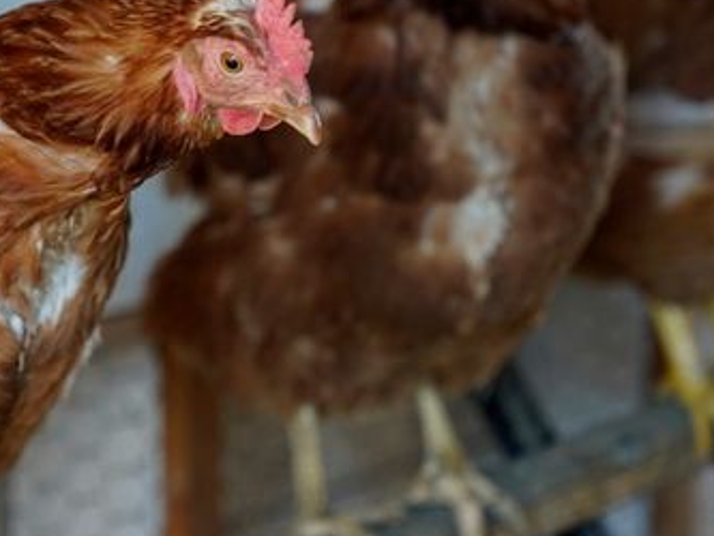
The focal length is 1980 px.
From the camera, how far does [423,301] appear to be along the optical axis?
81.5 inches

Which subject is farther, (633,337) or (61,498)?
(633,337)

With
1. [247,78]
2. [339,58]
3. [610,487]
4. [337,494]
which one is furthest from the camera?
[337,494]

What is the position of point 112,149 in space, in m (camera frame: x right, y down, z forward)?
(-0.17, -0.09, 1.41)

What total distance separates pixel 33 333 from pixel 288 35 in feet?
1.09

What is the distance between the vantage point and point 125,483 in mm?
2531

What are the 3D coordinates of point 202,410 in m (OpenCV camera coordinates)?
(-0.20, 0.19, 2.59)

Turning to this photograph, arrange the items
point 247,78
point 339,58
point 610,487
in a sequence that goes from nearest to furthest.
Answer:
point 247,78 → point 339,58 → point 610,487

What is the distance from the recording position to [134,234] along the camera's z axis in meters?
2.37

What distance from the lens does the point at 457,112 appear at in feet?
6.64

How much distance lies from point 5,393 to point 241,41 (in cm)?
36

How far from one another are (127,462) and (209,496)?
0.43 feet

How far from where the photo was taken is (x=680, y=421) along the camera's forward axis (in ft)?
8.54

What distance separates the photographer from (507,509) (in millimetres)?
2301

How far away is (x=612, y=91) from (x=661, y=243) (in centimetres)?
46

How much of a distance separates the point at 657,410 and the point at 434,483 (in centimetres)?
42

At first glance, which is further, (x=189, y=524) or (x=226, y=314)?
(x=189, y=524)

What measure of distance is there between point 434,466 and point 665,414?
0.42 m

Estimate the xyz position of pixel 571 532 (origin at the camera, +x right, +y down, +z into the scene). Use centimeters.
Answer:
(27, 34, 255)

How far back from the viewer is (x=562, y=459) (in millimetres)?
2395

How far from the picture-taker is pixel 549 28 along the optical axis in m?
2.05

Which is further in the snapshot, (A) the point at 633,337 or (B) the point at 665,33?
(A) the point at 633,337

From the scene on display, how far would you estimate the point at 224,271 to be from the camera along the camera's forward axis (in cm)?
215
